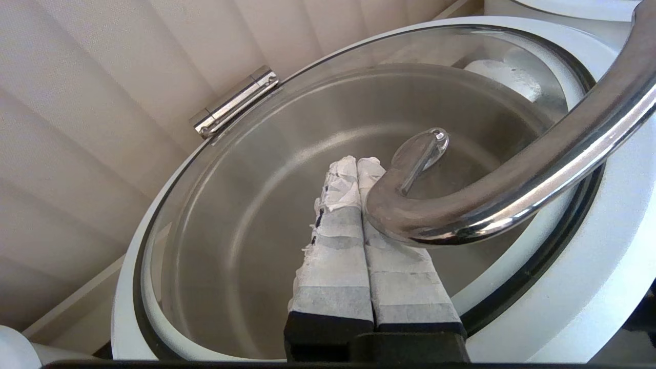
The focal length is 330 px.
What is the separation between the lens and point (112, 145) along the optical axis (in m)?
0.39

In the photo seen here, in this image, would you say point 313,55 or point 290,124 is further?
point 313,55

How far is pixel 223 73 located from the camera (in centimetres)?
40.9

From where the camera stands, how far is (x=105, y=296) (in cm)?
42.7

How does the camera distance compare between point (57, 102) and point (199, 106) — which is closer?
point (57, 102)

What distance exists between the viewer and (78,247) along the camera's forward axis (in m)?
0.42

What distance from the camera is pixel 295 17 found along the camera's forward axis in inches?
16.39

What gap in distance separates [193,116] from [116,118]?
0.08 metres

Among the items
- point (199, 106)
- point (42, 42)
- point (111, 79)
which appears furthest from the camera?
point (199, 106)

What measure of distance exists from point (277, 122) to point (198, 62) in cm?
11.9

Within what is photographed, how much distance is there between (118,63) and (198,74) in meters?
0.08

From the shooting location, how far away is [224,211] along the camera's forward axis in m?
0.35

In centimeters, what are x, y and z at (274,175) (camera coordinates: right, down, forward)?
(-6.4, -1.8, 39.8)

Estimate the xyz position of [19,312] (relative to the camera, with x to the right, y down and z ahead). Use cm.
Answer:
(-39.1, 15.4, 42.2)

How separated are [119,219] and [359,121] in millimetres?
334

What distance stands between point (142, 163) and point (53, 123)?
0.10 m

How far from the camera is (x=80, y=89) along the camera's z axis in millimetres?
339

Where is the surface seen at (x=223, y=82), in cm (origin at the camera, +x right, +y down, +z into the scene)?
(-13.1, -13.4, 41.6)

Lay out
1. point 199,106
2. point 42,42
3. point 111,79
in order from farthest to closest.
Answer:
point 199,106, point 111,79, point 42,42

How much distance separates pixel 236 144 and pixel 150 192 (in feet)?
0.54

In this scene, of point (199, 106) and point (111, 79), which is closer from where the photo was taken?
point (111, 79)

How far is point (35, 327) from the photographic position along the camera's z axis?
408mm

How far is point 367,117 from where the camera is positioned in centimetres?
37.1
